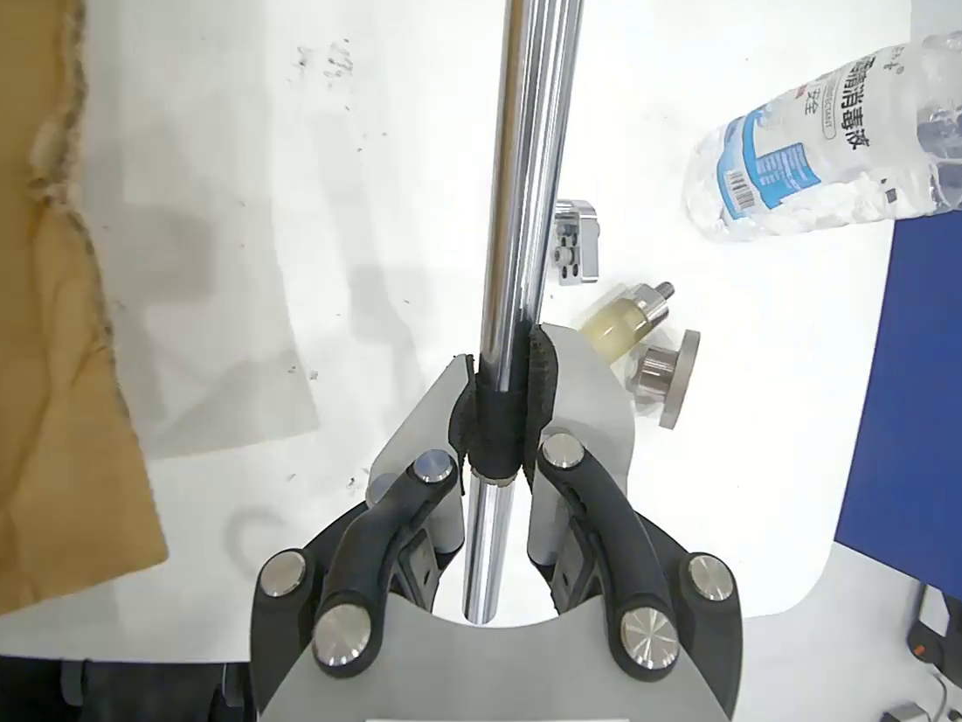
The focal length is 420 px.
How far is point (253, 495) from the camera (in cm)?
19.7
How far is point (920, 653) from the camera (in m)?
1.506
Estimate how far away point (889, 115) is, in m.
0.142
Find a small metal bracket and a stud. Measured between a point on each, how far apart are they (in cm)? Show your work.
Small metal bracket: at (573, 243), depth ≈ 21.9 cm
Stud: at (659, 375), depth ≈ 22.9 cm
Difference across the image ≈ 8.5 cm
Depth difference = 22.9 - 21.9 = 1.0 cm
Total distance = √(difference across the image² + depth difference²) = √(8.5² + 1.0²) = 8.6 cm
